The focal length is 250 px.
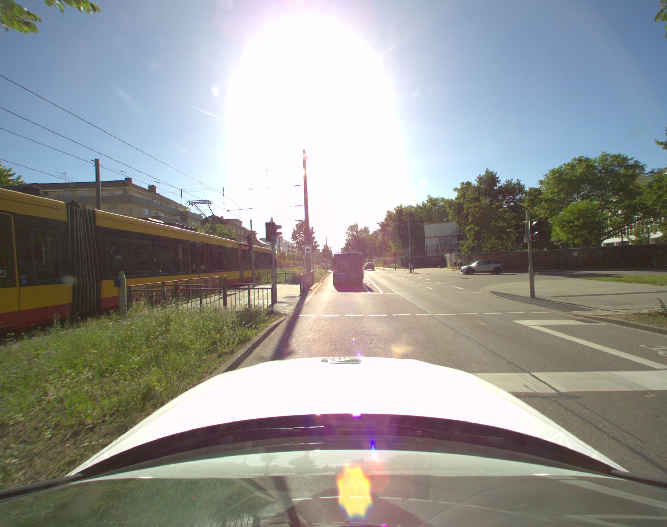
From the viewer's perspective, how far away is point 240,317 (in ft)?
18.0

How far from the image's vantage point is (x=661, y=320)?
5.58 meters

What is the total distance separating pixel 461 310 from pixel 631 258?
3163 cm

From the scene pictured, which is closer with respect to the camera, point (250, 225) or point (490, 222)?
point (250, 225)

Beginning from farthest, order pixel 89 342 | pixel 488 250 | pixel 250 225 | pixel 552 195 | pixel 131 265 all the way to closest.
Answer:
pixel 552 195 > pixel 488 250 > pixel 250 225 > pixel 131 265 > pixel 89 342

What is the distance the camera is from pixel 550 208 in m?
45.3

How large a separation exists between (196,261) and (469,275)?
74.2 ft

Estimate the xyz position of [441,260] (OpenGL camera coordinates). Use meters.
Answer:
(18.08, 0.29, -43.68)

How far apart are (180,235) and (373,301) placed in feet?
29.8

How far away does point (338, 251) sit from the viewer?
16.2 meters

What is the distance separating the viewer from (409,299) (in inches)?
409

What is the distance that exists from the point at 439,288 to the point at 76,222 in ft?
49.3

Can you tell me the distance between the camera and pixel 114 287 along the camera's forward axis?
22.0ft

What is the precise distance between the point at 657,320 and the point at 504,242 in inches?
1323

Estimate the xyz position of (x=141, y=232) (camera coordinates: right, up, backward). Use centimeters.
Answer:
(-711, 107, -903)

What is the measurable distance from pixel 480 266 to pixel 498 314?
2023 centimetres

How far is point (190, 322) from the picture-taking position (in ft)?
15.8

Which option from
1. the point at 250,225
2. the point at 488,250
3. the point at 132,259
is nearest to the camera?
the point at 132,259

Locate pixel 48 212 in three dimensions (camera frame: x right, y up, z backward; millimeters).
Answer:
(-7201, 1205, -6197)

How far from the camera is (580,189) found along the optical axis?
44304 mm

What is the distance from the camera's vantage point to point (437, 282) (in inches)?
691

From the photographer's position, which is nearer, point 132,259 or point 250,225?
point 132,259

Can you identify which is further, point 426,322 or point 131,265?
point 131,265
